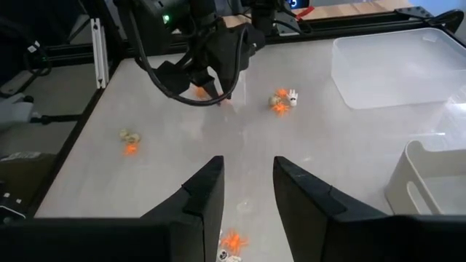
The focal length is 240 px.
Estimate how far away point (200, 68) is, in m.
0.346
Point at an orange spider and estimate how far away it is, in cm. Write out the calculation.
Position in the image: (231, 241)
Opposite edges: (226, 236), (240, 247)
Size in pixels = √((240 − 226)² + (247 − 236)²) = 18 px
True size ≈ 2.1 cm
Depth = focal length × true size / size in pixels = 240 × 2.1 / 18 = 28.0 cm
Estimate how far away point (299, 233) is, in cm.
7.8
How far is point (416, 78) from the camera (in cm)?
34.6
